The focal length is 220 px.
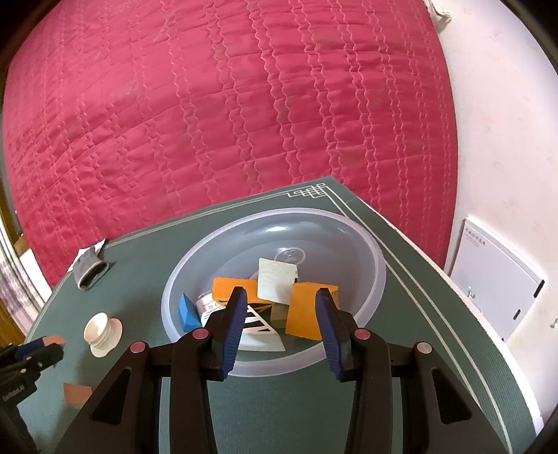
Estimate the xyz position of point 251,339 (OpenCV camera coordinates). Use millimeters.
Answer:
(-20, 76, 144)

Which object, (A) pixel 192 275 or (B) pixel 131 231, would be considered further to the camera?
(B) pixel 131 231

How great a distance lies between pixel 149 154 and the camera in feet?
1.344

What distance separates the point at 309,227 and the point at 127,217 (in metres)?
0.475

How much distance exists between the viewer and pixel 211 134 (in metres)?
0.415

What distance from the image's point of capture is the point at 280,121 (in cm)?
42.1

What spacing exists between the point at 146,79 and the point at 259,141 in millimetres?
319

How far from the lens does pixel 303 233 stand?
0.277 metres

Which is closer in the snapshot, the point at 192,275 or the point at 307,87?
the point at 192,275

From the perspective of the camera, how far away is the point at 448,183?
1.733ft

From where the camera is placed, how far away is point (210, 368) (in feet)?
0.204

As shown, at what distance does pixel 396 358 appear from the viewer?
0.064 metres

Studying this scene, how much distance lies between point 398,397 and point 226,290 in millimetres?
164

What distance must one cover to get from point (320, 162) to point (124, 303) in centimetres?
47.9

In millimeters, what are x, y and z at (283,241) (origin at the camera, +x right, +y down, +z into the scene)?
(5, 6, 281)

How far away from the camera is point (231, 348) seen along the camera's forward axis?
7.7cm
